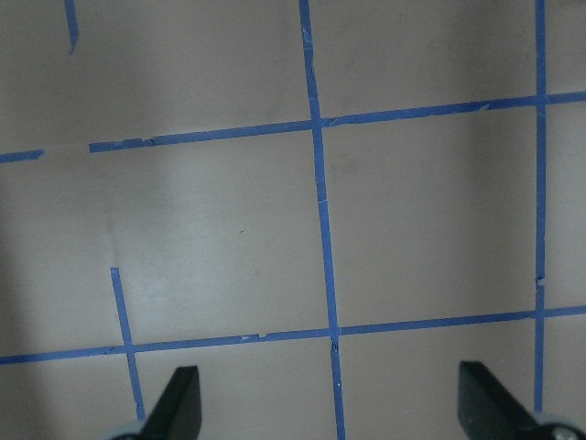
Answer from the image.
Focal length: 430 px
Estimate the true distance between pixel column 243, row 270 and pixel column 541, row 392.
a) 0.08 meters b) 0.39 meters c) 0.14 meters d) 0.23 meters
b
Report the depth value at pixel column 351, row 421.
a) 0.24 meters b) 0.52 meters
b
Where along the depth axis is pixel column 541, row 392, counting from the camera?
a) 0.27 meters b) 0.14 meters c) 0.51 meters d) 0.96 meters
c
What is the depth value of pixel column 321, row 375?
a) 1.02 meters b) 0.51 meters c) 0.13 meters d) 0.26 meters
b
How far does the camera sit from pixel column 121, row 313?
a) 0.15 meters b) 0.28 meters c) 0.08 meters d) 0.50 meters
d
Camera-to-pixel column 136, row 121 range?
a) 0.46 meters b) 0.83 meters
a
